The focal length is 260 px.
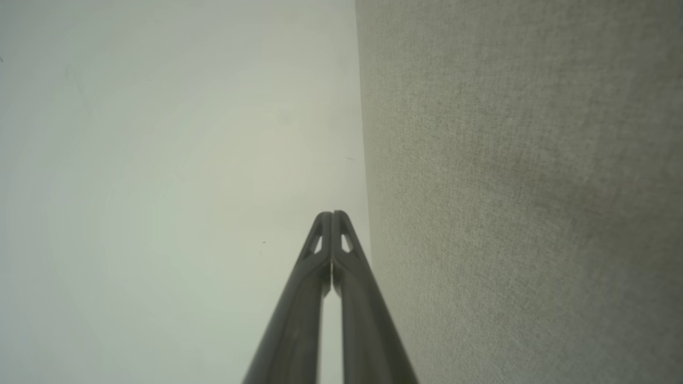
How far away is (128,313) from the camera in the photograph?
27.37 inches

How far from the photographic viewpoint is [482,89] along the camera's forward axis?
0.415ft

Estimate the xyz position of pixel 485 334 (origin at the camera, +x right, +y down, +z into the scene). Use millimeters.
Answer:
(89, 88, 158)

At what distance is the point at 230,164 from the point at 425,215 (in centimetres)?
48.4

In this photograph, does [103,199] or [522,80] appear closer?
[522,80]

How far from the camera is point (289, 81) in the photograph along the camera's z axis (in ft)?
1.681

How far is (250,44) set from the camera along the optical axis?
0.471m

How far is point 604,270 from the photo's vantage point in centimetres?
9.0

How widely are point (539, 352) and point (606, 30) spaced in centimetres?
13.8

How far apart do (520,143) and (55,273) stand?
88.5 centimetres

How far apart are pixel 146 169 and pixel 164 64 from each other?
0.221m

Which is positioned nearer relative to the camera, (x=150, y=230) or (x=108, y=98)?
(x=108, y=98)

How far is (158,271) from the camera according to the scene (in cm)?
66.0

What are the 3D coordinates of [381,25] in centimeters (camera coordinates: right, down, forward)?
(3.7, -14.9, 23.2)

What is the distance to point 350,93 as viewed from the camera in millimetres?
539

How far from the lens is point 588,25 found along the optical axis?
0.260 feet

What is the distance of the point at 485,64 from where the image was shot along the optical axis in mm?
122

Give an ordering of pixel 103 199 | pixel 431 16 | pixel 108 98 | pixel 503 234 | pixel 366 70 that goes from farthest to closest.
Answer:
1. pixel 103 199
2. pixel 108 98
3. pixel 366 70
4. pixel 431 16
5. pixel 503 234

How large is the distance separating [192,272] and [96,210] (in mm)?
250

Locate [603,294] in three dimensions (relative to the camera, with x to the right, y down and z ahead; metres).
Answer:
(0.096, 0.038, 0.091)

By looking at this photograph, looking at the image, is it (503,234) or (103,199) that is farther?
(103,199)

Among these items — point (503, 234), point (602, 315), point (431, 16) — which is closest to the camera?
point (602, 315)

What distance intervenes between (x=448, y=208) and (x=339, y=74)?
1.418 feet
